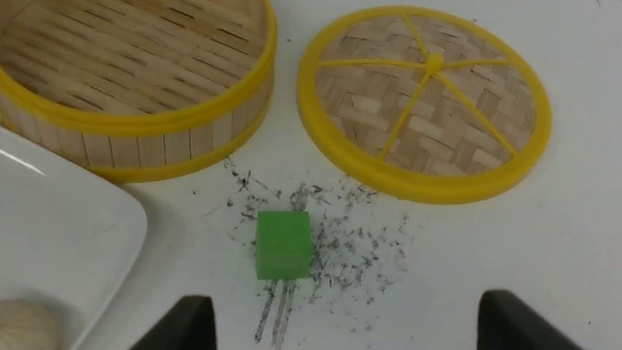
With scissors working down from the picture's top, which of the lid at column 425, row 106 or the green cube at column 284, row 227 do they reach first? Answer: the lid
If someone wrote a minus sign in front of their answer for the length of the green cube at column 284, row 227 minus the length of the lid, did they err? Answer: no
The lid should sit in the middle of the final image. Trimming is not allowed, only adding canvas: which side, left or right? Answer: right
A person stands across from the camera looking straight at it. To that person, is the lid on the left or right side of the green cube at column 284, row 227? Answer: left
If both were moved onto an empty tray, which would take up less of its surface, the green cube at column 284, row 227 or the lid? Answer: the green cube
